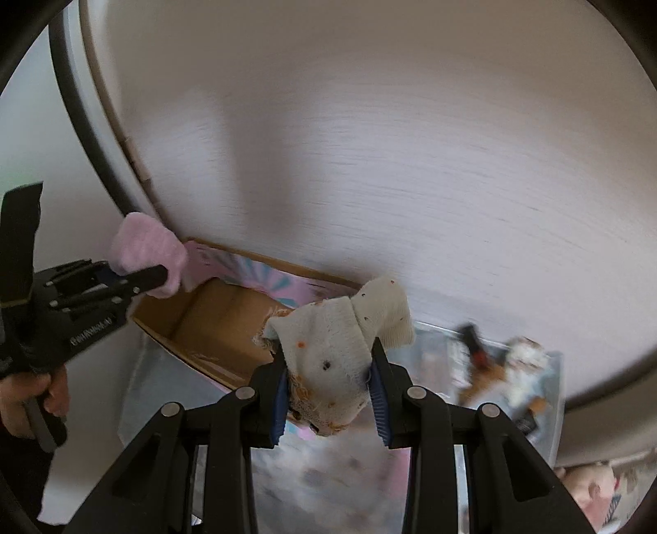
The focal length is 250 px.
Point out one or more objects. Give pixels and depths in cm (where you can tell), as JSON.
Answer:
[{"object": "pale blue cloth", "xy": [546, 394]}, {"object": "cardboard box", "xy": [217, 316], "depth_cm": 38.8}, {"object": "cream speckled sock", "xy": [340, 345], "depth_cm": 11.0}]

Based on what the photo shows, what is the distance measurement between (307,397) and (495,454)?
8.2 centimetres

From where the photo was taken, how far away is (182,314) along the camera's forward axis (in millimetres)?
395

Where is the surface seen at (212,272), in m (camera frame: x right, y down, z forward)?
(-0.205, -0.011, 0.422)

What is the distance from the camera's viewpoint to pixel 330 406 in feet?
0.353

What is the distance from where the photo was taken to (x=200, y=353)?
1.162 ft

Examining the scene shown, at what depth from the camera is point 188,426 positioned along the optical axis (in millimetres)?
62

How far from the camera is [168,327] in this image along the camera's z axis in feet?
1.211

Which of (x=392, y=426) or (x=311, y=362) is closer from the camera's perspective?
(x=392, y=426)

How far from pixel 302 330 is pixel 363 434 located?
0.796ft

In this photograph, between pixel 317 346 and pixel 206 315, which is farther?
pixel 206 315

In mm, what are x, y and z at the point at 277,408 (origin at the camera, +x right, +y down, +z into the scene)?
(-17, 44, 78)

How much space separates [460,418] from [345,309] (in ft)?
0.241

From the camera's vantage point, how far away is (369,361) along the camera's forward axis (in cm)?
10.6

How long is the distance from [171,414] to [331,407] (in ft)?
0.236

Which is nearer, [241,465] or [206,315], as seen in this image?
[241,465]

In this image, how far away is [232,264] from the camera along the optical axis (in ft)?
1.224

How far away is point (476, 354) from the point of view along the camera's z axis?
265mm
